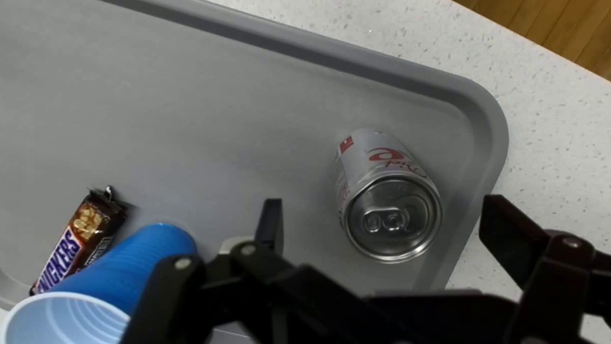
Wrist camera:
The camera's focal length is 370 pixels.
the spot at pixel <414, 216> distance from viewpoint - 20 cm.
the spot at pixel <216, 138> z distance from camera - 30 cm.
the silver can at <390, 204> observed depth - 19 cm.
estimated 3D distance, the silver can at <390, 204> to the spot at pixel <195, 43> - 18 cm.
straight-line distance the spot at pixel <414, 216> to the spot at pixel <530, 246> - 8 cm.
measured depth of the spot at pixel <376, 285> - 34 cm.
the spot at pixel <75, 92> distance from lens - 29 cm.
